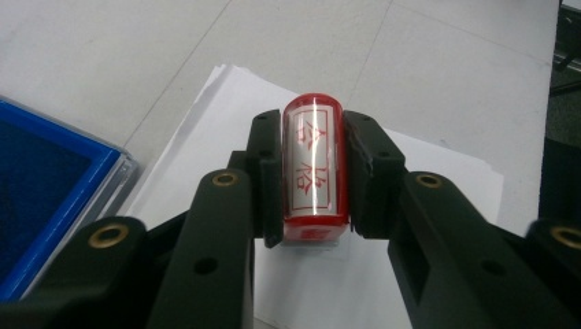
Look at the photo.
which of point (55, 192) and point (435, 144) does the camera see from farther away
point (435, 144)
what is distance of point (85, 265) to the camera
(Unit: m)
0.053
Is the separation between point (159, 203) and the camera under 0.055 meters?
no
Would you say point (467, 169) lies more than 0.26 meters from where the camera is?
no
